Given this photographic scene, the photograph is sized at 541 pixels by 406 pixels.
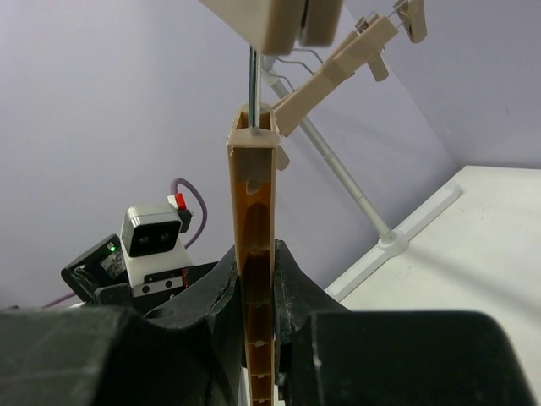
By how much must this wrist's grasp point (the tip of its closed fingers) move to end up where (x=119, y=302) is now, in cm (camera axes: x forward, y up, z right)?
(10.1, -5.4, -11.0)

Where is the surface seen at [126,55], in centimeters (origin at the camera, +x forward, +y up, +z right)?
(66.2, 30.0, -29.2)

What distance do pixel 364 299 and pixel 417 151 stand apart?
39.1 centimetres

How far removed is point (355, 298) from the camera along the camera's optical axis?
2.200ft

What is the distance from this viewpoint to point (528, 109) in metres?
0.548

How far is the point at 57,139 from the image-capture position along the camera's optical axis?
664 millimetres

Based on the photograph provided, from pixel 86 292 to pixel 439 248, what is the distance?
57.5 centimetres

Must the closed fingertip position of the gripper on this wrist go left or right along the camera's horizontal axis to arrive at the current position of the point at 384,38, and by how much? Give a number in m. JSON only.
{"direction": "right", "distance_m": 0.161}

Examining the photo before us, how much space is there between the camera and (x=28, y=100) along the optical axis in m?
0.645

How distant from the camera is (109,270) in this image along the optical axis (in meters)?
0.319

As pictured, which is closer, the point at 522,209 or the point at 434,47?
the point at 522,209

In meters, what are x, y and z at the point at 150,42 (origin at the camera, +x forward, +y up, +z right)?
(0.667, 0.327, -0.244)

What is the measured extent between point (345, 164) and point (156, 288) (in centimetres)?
59.1

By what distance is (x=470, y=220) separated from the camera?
62.1cm

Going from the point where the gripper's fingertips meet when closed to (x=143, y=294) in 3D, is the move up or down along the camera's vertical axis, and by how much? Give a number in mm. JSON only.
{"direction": "down", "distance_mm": 53}

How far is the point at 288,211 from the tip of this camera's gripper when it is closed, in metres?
0.627

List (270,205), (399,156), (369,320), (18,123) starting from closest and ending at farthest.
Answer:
1. (369,320)
2. (270,205)
3. (18,123)
4. (399,156)

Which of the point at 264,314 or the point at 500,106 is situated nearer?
the point at 264,314

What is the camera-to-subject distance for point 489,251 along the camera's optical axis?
0.529m

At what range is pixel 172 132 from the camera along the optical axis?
70.0 centimetres

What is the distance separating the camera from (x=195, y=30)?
0.677m

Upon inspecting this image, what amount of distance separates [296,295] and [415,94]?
2.656 feet

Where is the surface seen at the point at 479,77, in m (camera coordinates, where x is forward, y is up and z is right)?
(0.588, 0.228, 0.369)

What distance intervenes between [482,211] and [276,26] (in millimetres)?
683

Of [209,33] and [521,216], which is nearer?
[521,216]

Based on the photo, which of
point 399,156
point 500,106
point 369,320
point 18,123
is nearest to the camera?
point 369,320

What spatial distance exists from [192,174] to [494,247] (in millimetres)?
578
